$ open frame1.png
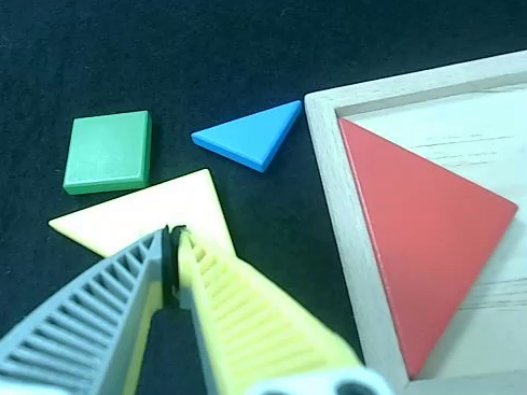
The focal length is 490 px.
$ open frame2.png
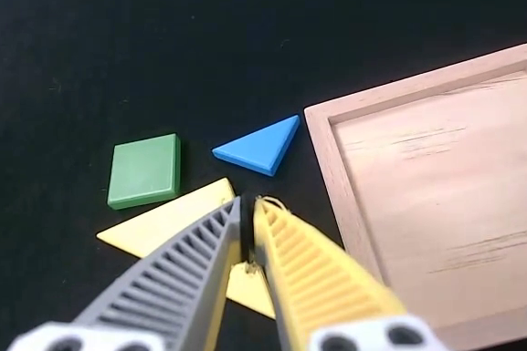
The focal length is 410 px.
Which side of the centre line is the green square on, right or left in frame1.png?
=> left
